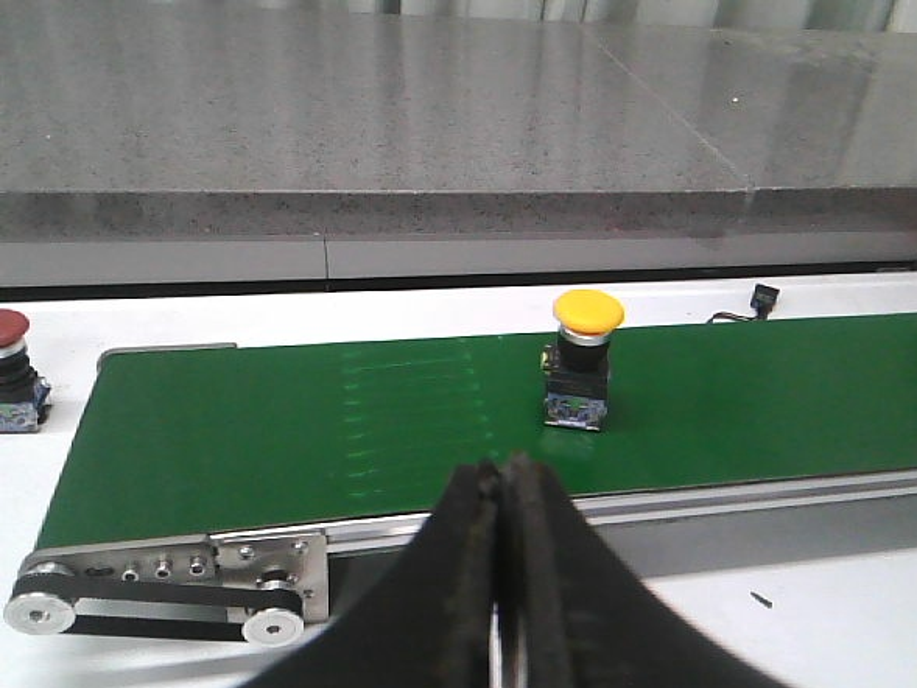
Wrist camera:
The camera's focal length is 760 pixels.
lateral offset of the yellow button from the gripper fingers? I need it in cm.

right 5.4 cm

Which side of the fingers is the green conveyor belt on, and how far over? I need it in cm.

left 15.6 cm

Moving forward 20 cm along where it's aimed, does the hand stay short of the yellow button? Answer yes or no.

yes

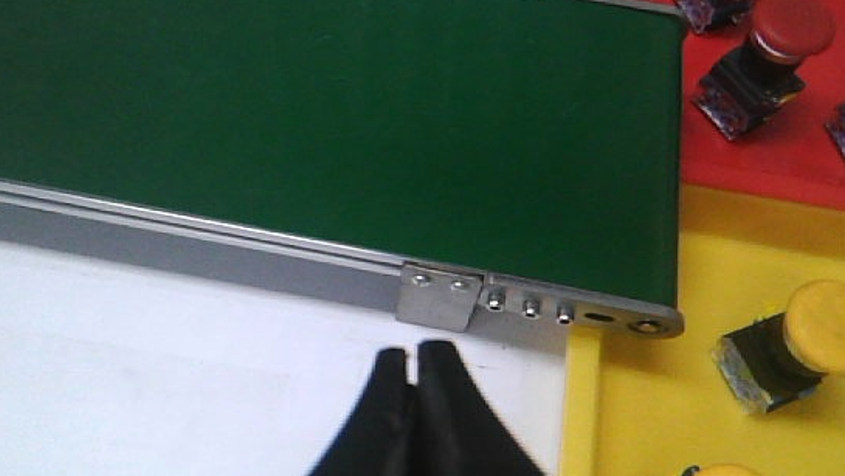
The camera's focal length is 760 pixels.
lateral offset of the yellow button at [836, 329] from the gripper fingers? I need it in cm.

right 16.0 cm

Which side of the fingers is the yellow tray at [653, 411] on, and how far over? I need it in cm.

right 10.9 cm

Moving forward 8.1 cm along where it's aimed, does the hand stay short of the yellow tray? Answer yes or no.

yes

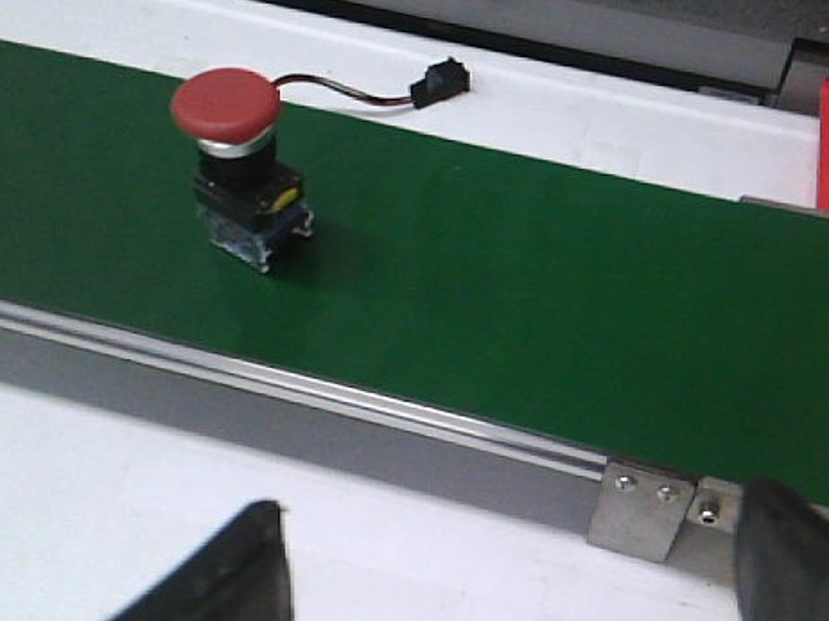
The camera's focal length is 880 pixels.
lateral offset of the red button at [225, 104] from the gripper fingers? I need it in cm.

left 10.4 cm

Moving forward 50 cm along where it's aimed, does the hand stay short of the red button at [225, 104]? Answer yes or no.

no

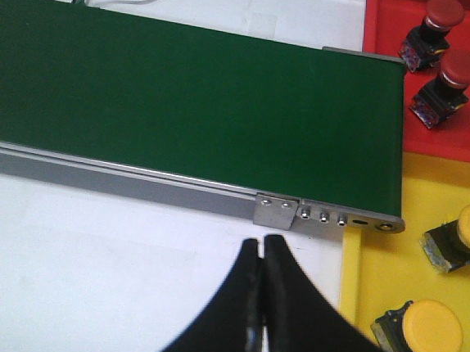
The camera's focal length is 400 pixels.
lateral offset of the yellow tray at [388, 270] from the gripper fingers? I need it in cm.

right 10.9 cm

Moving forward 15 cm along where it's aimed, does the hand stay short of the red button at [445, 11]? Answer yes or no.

yes

